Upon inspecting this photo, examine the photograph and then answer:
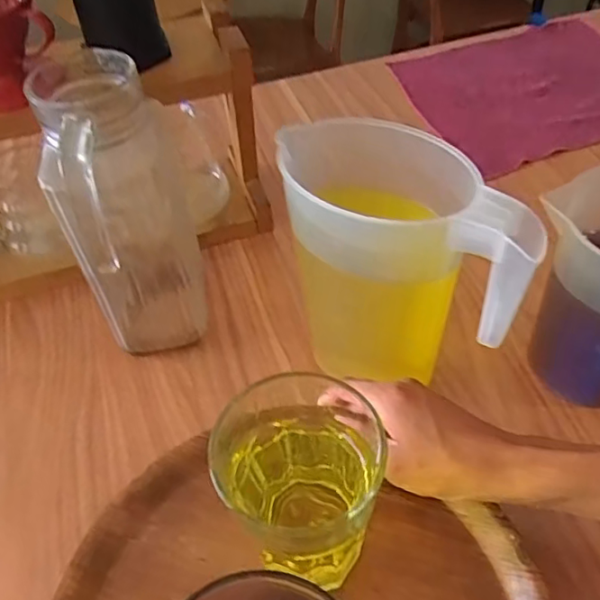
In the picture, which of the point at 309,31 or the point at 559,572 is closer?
the point at 559,572

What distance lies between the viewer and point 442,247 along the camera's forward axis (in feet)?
1.165

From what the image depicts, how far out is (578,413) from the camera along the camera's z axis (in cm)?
48.6

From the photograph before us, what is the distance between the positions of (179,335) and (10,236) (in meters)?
0.222

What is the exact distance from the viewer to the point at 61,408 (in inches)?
20.44

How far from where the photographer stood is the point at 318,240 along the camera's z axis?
38.6cm

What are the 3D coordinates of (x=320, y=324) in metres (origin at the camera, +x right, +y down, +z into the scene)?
(0.017, 0.021, 0.484)

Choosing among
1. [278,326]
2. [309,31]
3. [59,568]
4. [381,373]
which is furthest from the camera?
[309,31]

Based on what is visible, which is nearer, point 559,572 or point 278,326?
point 559,572

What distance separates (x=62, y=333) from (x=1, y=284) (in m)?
0.101

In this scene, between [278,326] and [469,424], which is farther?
[278,326]

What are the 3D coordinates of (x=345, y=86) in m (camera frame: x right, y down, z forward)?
(0.068, -0.318, 0.865)

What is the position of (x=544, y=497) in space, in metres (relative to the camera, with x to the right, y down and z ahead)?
(0.144, 0.116, 0.341)

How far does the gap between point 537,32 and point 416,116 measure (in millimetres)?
283

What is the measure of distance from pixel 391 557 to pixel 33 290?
44.2 cm

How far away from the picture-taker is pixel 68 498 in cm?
46.0

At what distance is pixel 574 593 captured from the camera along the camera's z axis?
393 mm

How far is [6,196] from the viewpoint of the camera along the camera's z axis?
564 mm

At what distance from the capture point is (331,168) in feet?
1.473

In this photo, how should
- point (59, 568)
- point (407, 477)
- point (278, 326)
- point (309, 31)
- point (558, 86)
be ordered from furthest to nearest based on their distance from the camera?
1. point (309, 31)
2. point (558, 86)
3. point (278, 326)
4. point (59, 568)
5. point (407, 477)

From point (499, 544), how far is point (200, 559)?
0.191 meters

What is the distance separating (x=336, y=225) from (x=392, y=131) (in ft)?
0.323

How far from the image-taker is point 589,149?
0.718 meters
